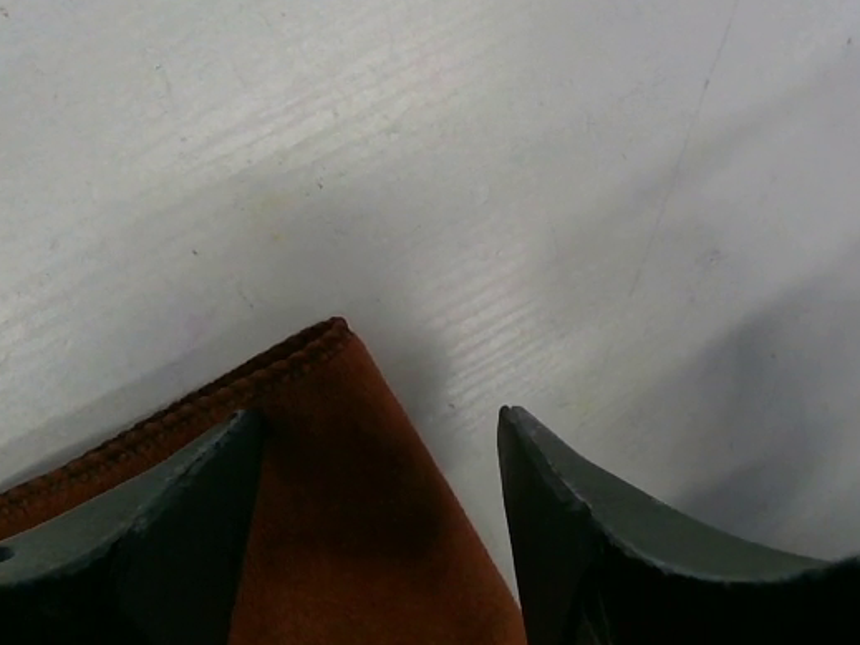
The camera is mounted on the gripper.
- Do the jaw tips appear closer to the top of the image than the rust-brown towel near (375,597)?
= yes
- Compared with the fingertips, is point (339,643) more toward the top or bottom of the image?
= bottom
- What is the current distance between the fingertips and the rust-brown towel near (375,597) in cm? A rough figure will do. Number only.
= 6
